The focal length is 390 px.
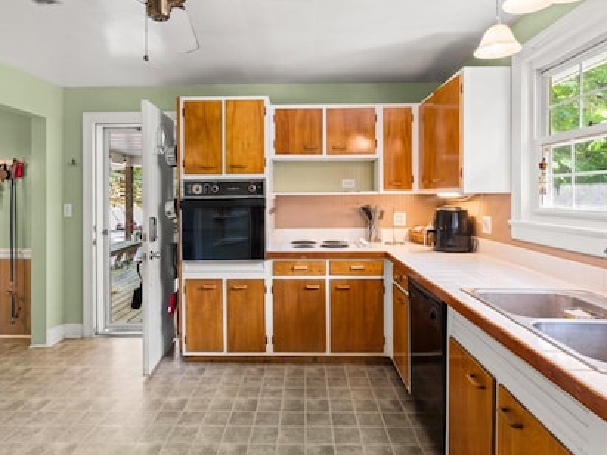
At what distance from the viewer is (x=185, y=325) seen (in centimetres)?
315

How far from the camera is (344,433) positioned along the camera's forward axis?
7.44 ft

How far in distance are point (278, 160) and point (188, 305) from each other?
146cm

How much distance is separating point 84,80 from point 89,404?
269 centimetres

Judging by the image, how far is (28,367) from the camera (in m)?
3.12

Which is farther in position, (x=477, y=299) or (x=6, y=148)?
(x=6, y=148)

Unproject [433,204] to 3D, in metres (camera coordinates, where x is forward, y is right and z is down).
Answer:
(3.60, 1.19, -0.23)

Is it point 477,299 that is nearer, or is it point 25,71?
point 477,299

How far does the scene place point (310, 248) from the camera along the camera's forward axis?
3186mm

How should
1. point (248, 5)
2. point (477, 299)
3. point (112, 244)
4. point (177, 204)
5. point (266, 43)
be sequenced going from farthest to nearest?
point (112, 244)
point (177, 204)
point (266, 43)
point (248, 5)
point (477, 299)

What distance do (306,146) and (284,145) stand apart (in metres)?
0.19

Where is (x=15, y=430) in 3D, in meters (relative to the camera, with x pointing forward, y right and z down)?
(2.29, -1.65, 1.15)

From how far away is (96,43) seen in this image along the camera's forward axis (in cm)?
258

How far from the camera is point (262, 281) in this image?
3.14m

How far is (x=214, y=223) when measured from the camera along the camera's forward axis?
308cm

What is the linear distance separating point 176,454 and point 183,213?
5.34 ft

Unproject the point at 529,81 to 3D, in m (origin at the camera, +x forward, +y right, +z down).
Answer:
(2.28, 1.34, -0.87)

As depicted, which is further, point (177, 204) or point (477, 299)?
point (177, 204)

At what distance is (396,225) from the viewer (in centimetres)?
361

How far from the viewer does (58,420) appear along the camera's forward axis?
2392 millimetres

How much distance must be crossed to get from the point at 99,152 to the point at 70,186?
0.43 metres

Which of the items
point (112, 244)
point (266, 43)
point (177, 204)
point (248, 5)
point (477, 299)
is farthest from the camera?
point (112, 244)

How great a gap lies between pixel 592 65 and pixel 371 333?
2235 mm
